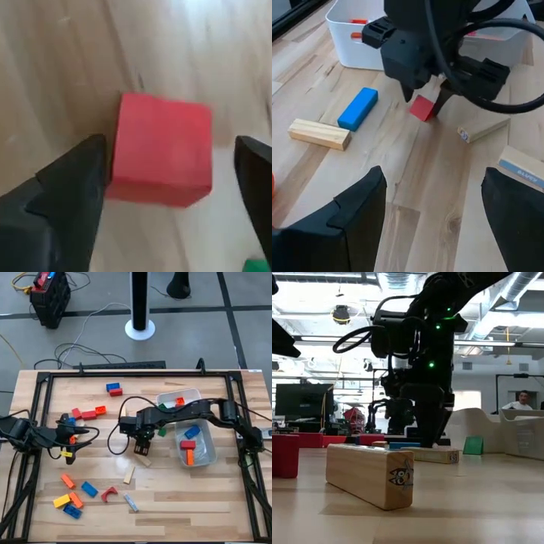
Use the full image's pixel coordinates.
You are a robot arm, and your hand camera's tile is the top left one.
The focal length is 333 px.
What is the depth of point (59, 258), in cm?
6.7
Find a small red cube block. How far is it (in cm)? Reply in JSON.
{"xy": [162, 149], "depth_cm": 9.9}
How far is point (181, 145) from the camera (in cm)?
10.0
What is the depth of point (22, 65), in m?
0.106
